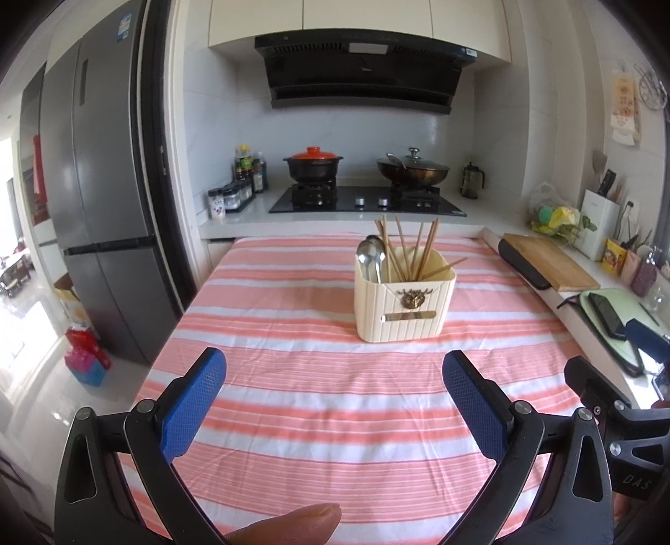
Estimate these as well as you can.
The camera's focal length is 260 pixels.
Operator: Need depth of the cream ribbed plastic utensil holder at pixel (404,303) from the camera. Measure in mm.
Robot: 400 mm
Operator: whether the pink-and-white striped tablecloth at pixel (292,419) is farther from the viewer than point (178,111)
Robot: no
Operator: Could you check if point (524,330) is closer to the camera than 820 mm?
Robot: yes
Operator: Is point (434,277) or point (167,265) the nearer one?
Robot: point (434,277)
